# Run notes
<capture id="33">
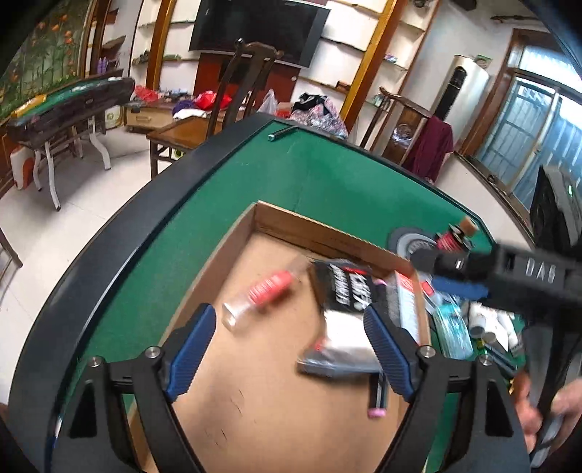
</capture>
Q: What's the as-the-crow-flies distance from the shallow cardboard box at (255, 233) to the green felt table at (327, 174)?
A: 0.233 m
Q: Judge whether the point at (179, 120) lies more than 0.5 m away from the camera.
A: yes
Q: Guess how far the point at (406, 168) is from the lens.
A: 1.150 m
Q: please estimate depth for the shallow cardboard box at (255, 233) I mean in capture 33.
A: 0.244 m
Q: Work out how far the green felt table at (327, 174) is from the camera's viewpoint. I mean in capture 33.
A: 0.409 m
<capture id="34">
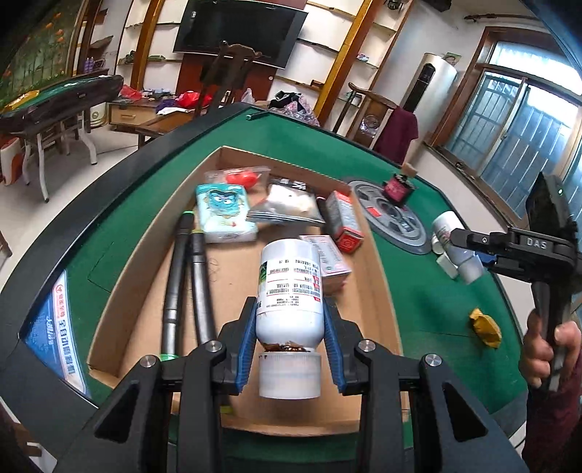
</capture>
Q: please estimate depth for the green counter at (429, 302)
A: 0.261 m
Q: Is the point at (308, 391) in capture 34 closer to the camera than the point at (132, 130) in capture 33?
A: yes
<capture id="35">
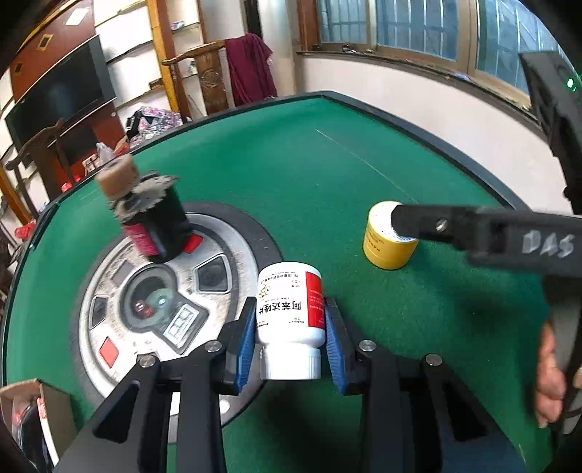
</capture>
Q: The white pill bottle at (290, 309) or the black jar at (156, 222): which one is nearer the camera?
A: the white pill bottle
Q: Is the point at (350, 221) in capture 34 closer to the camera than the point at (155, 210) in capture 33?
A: no
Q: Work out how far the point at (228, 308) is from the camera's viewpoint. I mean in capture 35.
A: 0.144 m
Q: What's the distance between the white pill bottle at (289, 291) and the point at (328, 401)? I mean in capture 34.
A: 0.104 m
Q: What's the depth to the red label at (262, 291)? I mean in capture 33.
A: 0.176 m
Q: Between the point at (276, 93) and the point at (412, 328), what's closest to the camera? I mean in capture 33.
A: the point at (412, 328)
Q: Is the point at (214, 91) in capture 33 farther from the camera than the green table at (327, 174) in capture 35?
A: yes
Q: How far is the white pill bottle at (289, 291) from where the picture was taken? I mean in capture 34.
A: 0.101 m
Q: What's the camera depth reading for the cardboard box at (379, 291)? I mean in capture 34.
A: 0.198 m
